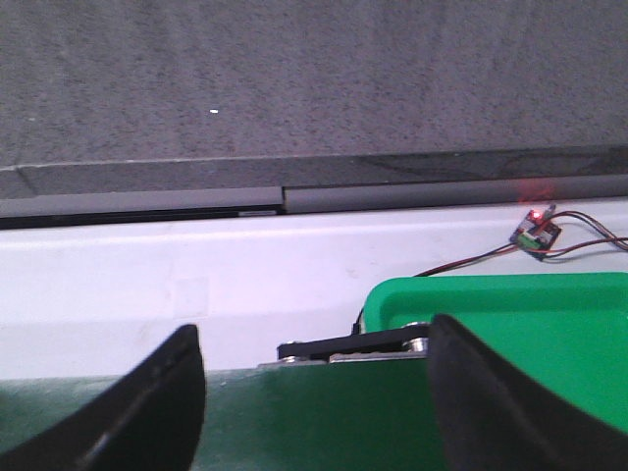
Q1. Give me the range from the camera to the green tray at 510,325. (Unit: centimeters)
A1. About 42.2 centimeters

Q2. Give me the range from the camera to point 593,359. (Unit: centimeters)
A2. About 40.3 centimeters

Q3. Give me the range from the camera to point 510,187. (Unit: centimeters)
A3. About 49.0 centimeters

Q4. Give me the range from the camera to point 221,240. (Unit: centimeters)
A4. About 48.3 centimeters

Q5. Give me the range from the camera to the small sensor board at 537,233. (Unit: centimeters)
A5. About 47.3 centimeters

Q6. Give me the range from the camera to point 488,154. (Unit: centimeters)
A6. About 43.1 centimeters

